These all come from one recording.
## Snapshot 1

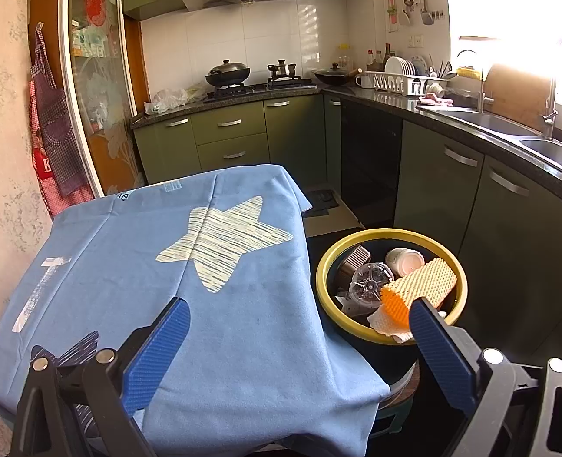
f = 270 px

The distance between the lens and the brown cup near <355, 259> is 16.1in.
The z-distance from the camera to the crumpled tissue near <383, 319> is 11.8in.
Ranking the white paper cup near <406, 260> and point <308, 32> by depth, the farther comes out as point <308, 32>.
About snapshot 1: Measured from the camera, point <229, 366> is 9.2in away.
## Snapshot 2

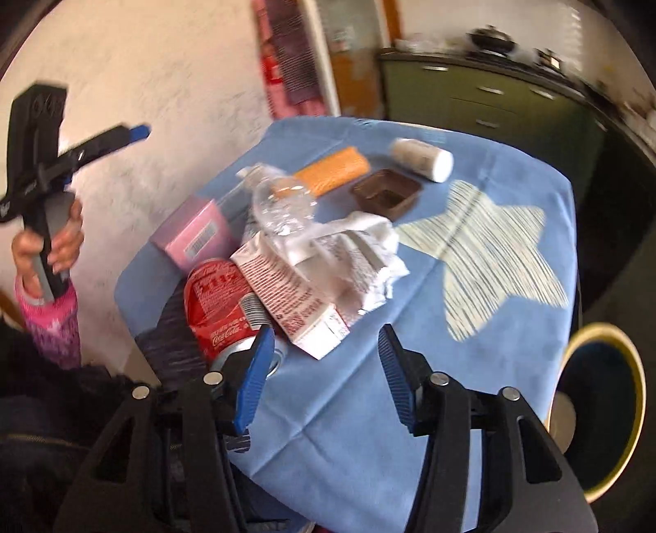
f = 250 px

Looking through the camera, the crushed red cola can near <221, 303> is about 7.6in away.
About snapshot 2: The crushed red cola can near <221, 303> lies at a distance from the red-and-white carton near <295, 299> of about 2.4in.
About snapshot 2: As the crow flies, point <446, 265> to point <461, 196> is 4.9in.
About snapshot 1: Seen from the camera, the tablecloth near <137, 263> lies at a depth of 15.0in.
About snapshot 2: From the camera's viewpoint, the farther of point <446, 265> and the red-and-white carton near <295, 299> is point <446, 265>.
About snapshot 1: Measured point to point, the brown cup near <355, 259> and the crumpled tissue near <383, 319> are 5.0in apart.
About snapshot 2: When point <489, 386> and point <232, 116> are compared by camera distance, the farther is point <232, 116>.
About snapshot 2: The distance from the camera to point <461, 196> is 11.7in.
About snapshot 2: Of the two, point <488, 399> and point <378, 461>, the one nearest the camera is point <488, 399>.
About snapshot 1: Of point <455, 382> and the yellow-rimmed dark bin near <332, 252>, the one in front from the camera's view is point <455, 382>.
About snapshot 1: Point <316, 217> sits 66.1in from the camera.
